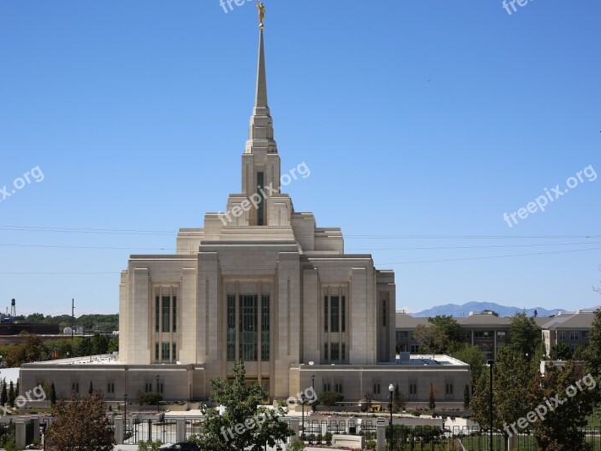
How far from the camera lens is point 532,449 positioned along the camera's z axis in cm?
4635

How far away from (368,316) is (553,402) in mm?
31024

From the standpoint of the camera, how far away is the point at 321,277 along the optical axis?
71154mm

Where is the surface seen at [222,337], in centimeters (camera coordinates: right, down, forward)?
(-575, 826, 6986)

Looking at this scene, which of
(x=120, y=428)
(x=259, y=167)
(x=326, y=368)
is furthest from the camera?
(x=259, y=167)

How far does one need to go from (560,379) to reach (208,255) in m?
34.1

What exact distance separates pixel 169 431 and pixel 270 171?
2995 centimetres

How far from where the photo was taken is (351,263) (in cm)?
7112

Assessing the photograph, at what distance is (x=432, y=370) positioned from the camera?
67.5 m

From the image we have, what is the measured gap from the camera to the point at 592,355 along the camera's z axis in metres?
79.4

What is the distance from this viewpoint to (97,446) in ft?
127

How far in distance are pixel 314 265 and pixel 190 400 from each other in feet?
44.5

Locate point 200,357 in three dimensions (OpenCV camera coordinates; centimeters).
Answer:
(-730, 965, 6909)

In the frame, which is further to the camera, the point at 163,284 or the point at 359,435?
the point at 163,284

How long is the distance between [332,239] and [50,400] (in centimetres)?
2674

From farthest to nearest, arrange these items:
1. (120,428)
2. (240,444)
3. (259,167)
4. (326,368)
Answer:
(259,167)
(326,368)
(120,428)
(240,444)

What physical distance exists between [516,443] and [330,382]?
70.6ft

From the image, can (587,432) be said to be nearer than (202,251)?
Yes

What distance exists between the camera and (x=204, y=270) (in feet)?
227

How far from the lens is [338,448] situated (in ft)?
160

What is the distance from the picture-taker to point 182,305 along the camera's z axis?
71.1 m

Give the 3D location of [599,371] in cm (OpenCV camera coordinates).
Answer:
(2280, 1108, 7239)

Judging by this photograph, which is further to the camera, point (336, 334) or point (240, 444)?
point (336, 334)
